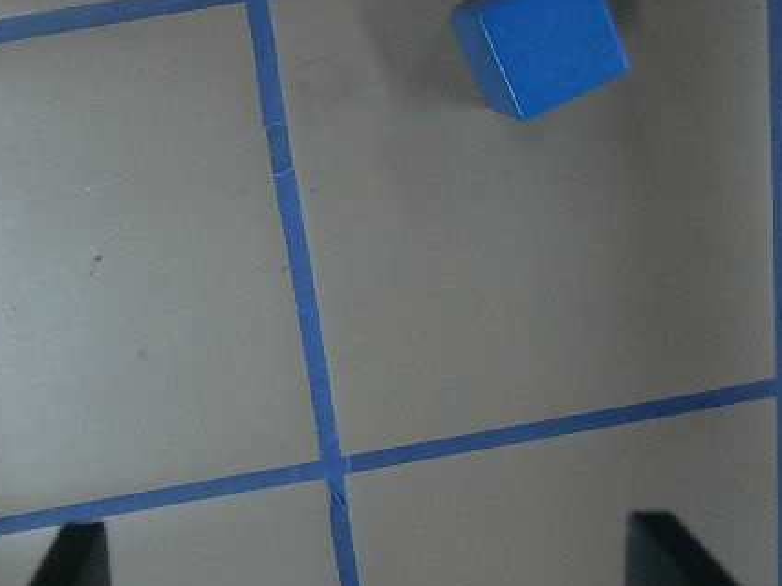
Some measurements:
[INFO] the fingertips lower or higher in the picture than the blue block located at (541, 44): Lower.
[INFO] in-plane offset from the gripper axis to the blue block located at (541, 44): 84 mm to the right / 110 mm up.
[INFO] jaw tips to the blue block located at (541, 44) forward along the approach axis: 193 mm.
